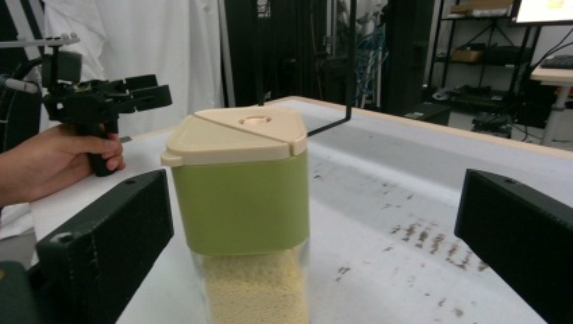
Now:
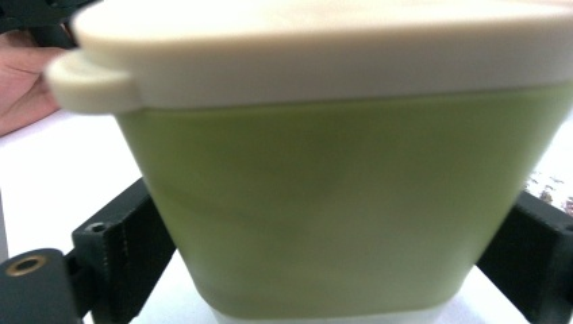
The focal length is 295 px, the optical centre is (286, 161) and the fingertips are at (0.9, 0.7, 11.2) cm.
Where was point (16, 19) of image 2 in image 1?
[72, 119]
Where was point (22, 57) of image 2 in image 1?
[68, 143]
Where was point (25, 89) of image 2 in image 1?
[63, 165]
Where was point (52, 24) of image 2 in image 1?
[94, 123]
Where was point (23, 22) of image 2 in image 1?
[77, 120]
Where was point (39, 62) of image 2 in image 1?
[80, 147]
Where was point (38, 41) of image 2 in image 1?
[79, 131]
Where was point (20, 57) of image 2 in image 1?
[67, 143]
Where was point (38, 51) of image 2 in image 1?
[80, 139]
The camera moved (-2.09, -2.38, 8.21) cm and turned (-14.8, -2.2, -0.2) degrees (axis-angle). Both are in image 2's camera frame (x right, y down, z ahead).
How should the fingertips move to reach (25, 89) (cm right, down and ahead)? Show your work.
Same point in image 1: (63, 165)
Lens distortion: small
Corrected for the turn = (63, 165) rotated by (14.8, 2.2, 0.2) degrees = (74, 88)
Disparity in x = 74 - 25 = 49 px
Pixels from centre = 74 - 286 = -212 px
Depth = (focal length · move right - pixels from centre · move ahead) / disparity = (295 · (-2.09) - (-212) · 8.21) / 49 = (-616.55 - (-1740.52)) / 49 = 1123.97 / 49 = 22.9 cm
Right of the camera ≈ -20.5 cm
Down from the camera ≈ -5.6 cm
Offset = (right, down, depth) - fingertips = (-20.5, -5.6, 22.9) - (0.9, 0.7, 11.2) = (-21.4, -6.3, 11.7) cm
Between the fingers? no
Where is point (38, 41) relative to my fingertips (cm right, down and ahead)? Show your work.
Same point in image 1: (79, 131)
Lens distortion: small
Corrected for the turn = (79, 131) rotated by (14.8, 2.2, 0.2) degrees = (84, 51)
Disparity in x = 84 - 38 = 46 px
Pixels from centre = 84 - 286 = -202 px
Depth = (focal length · move right - pixels from centre · move ahead) / disparity = (295 · (-2.09) - (-202) · 8.21) / 46 = (-616.55 - (-1658.42)) / 46 = 1041.87 / 46 = 22.6 cm
Right of the camera ≈ -19.2 cm
Down from the camera ≈ -9.3 cm
Offset = (right, down, depth) - fingertips = (-19.2, -9.3, 22.6) - (0.9, 0.7, 11.2) = (-20.1, -10.0, 11.4) cm
Between the fingers? no
